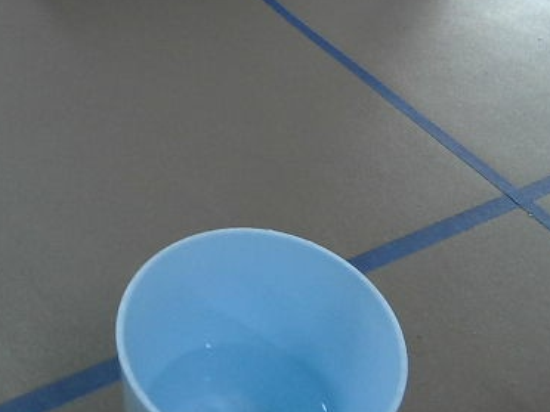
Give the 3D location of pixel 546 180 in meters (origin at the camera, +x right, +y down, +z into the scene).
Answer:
(0.156, -0.015, 0.409)

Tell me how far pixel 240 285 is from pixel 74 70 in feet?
0.82

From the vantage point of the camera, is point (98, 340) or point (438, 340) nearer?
point (98, 340)

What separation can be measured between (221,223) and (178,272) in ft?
0.42

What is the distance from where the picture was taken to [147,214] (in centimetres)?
32.9

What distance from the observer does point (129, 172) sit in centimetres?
35.1

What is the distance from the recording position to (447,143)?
420 mm

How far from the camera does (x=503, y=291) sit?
334 mm

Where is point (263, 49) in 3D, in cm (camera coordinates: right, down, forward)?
(-0.8, -10.9, 47.1)

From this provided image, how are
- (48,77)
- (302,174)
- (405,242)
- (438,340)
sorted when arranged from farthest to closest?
(48,77) → (302,174) → (405,242) → (438,340)

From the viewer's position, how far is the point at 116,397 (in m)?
0.25

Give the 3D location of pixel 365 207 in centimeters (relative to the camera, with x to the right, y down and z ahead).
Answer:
(4.7, 0.1, 36.2)

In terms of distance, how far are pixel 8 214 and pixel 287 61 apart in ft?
0.74

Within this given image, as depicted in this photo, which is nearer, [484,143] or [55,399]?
[55,399]

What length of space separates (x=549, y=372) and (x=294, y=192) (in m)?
0.14

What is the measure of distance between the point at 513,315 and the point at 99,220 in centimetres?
19.6

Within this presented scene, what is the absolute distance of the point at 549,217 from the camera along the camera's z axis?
1.257 feet

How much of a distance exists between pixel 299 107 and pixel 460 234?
0.13 meters

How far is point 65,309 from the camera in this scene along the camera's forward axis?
0.28 meters

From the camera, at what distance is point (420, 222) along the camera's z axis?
1.184ft

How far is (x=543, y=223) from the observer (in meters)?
0.38

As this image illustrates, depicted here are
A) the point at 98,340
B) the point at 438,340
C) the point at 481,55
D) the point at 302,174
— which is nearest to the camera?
the point at 98,340

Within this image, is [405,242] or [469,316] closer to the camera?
[469,316]
